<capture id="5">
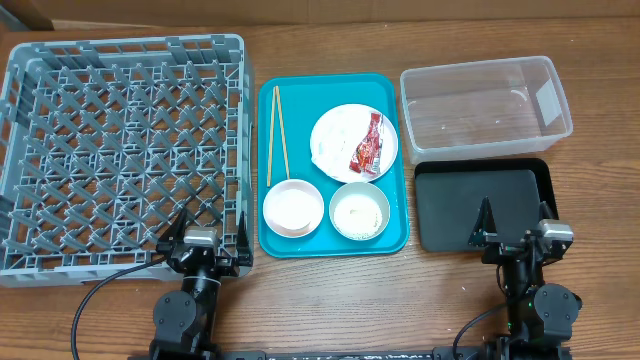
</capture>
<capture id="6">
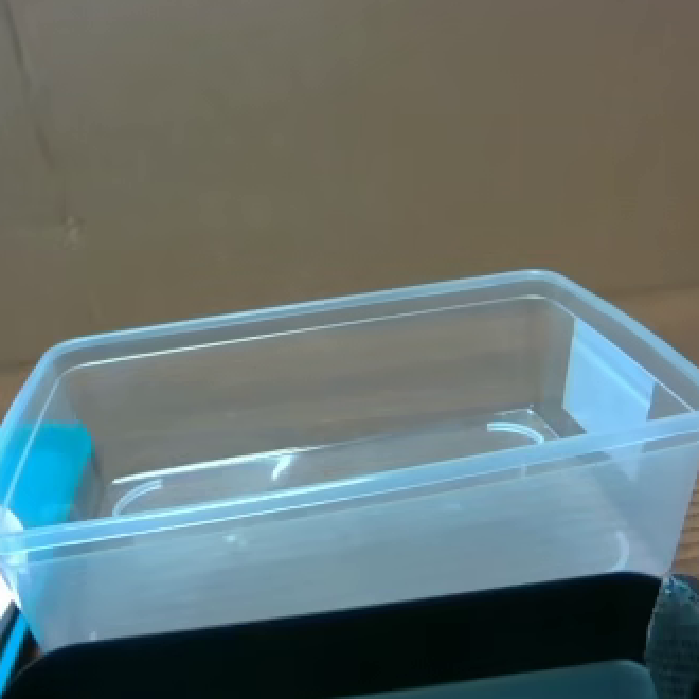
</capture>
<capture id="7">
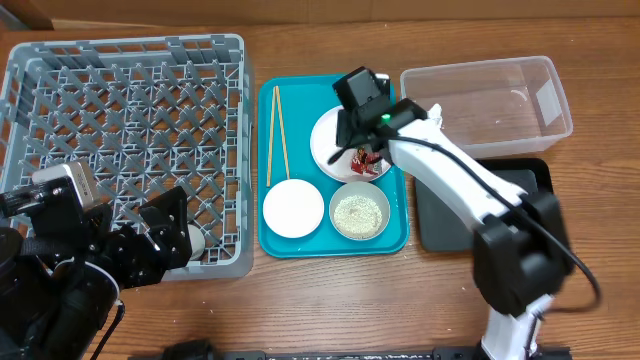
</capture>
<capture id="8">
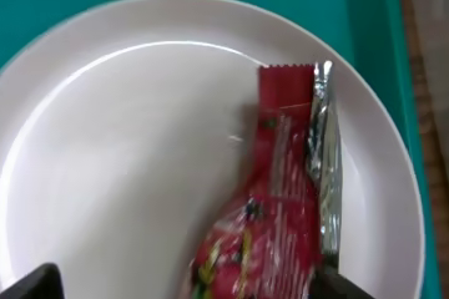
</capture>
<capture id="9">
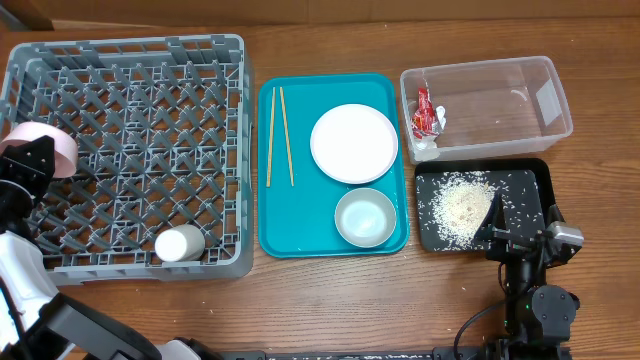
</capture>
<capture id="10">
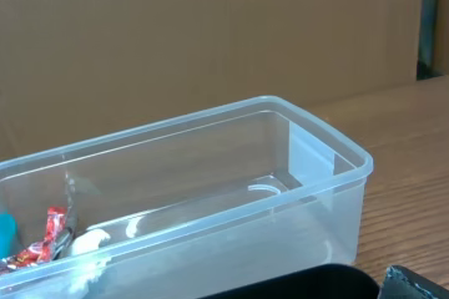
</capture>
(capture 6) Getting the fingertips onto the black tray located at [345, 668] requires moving 1.1 cm right, 16.0 cm down and 13.0 cm forward.
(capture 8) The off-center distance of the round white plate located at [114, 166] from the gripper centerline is 3.1 cm left.
